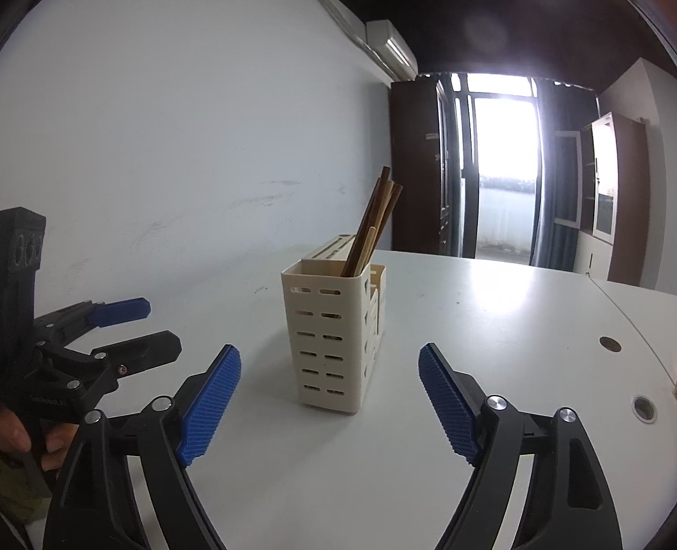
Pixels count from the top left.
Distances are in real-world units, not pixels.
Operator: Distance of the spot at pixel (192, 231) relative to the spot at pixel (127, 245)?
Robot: Around 22.0 centimetres
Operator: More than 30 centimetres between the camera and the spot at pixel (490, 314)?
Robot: Yes
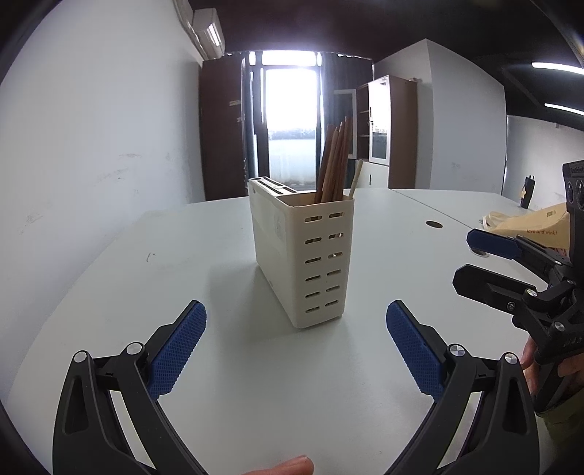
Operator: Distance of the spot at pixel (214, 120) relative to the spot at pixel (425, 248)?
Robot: Around 212.5 centimetres
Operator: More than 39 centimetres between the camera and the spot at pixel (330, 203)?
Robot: No
